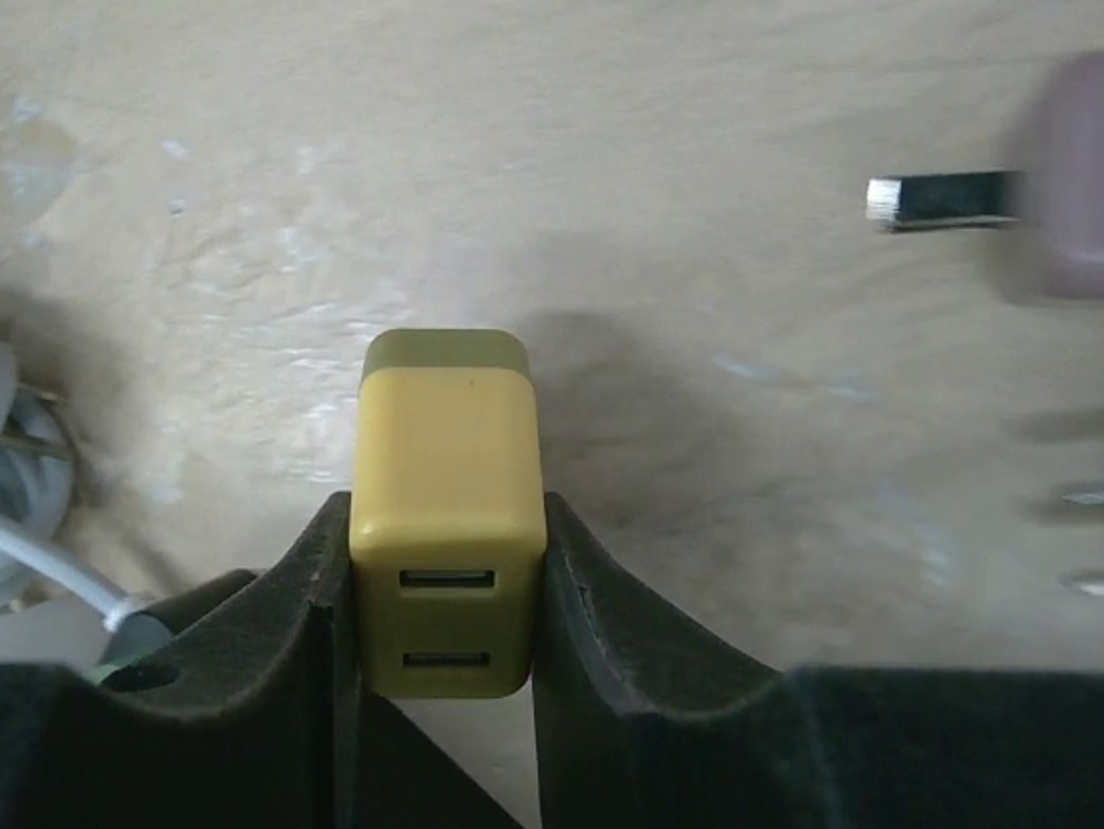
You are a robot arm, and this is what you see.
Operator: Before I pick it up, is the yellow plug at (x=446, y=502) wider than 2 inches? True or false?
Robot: False.
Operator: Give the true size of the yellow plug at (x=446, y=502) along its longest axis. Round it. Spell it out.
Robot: Two inches.
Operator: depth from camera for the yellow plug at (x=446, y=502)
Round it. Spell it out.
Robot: Four inches.
